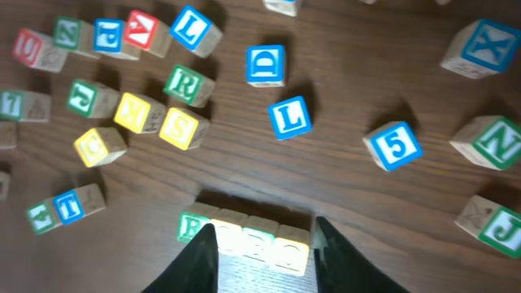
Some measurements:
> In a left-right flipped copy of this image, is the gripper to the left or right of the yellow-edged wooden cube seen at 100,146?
left
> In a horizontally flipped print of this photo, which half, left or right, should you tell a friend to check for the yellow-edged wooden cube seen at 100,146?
right
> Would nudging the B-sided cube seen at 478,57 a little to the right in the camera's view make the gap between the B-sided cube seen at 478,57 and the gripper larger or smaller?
larger
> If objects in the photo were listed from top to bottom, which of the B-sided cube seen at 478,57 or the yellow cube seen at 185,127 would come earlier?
the B-sided cube
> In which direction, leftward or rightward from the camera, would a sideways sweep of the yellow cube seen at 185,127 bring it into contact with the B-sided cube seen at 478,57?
rightward
